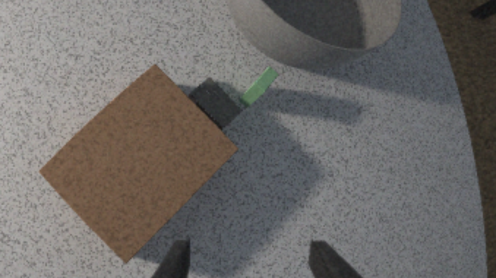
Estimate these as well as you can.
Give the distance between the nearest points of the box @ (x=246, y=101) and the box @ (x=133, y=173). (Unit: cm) 5.6 centimeters
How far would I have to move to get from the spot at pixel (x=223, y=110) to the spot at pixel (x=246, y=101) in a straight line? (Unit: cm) 2.9 centimeters
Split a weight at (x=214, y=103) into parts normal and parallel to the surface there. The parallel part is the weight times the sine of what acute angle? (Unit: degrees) 1°
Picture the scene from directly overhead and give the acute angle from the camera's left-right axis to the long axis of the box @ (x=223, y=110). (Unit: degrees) 44°
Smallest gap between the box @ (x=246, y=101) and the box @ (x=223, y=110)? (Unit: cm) 0.9 centimeters
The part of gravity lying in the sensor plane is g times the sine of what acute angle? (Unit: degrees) 21°
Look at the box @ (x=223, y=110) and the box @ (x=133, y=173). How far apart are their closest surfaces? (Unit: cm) 1.6 centimeters
